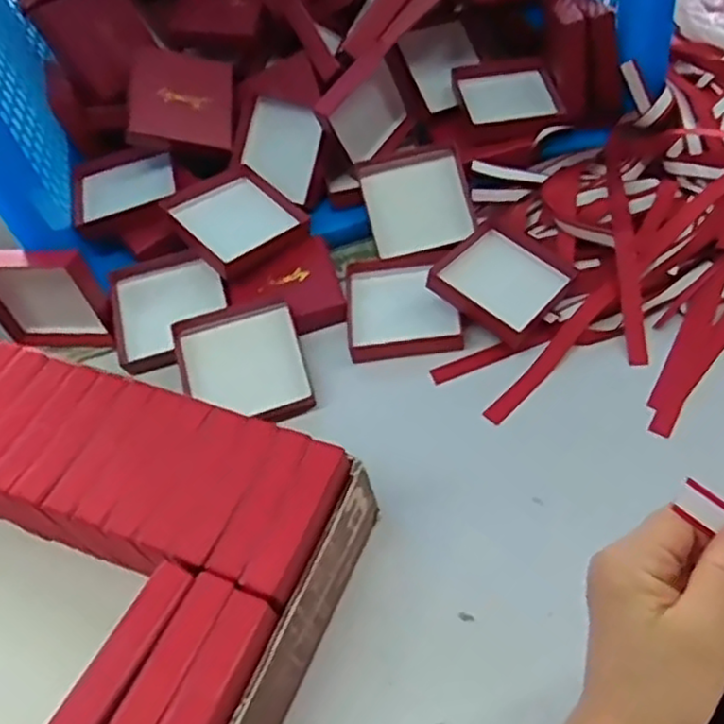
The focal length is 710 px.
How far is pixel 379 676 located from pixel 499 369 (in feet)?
0.77

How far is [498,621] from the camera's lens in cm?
44.3

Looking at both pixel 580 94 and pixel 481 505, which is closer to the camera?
pixel 481 505

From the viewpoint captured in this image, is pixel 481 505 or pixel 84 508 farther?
pixel 481 505

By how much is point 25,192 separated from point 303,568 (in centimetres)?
36.3

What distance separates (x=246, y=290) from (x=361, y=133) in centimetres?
19.8

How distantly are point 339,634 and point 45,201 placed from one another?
408 millimetres

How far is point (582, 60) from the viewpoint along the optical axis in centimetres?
61.4

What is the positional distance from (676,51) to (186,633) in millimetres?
638

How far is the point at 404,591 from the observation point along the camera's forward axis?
464 millimetres

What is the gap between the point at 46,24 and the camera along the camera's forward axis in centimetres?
66.3

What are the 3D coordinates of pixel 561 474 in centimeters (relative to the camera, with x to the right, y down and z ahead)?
(14.3, 8.0, 49.3)

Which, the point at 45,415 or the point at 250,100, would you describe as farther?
the point at 250,100

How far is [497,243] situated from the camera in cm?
60.4

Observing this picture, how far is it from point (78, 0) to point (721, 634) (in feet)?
2.39

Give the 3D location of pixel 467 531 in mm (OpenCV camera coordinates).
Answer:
(73, 115, 482)

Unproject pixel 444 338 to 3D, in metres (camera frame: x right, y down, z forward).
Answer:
(0.068, -0.019, 0.561)

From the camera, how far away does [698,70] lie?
0.63 m

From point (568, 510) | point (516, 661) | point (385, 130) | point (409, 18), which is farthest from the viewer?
point (385, 130)

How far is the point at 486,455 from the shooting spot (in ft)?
1.68

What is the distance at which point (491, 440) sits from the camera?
519 millimetres

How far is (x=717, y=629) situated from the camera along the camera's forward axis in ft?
0.83

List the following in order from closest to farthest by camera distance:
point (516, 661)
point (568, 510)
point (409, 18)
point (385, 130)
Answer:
point (516, 661) < point (568, 510) < point (409, 18) < point (385, 130)
